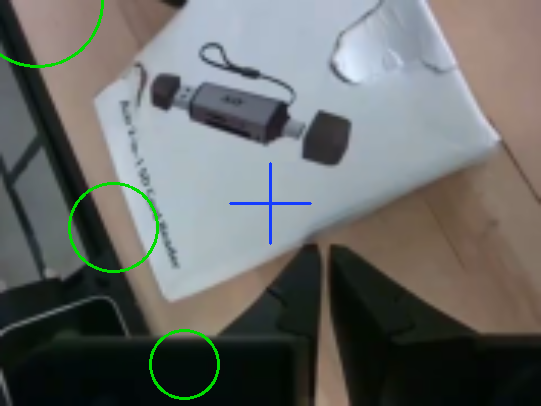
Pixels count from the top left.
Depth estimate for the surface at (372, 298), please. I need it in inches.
The camera's distance to the surface at (372, 298) comes out to 2.8 in.
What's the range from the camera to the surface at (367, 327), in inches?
The camera is separated from the surface at (367, 327) by 2.8 in.
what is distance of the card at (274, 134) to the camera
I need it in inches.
The card at (274, 134) appears at a camera distance of 4.2 in.
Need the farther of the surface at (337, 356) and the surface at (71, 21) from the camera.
Between the surface at (337, 356) and the surface at (71, 21), the greater distance from the camera belongs to the surface at (71, 21).
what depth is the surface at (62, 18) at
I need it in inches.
Seen from the camera, the surface at (62, 18) lies at a depth of 7.0 in.
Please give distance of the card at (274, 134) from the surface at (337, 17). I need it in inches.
The distance of the card at (274, 134) from the surface at (337, 17) is about 1.4 in.
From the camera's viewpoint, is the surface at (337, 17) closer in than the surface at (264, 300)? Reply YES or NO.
NO
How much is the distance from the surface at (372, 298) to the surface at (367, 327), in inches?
The surface at (372, 298) and the surface at (367, 327) are 0.2 in apart.
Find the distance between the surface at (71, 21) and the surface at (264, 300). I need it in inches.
The distance separating the surface at (71, 21) and the surface at (264, 300) is roughly 6.7 in.
